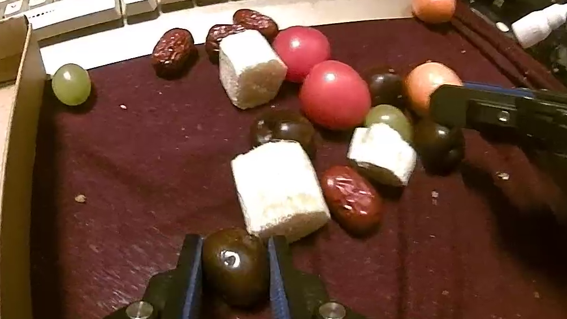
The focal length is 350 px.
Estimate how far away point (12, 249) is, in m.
0.10
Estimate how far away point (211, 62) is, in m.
0.19
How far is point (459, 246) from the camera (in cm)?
13.4
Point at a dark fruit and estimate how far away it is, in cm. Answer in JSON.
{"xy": [234, 258], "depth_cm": 10.9}
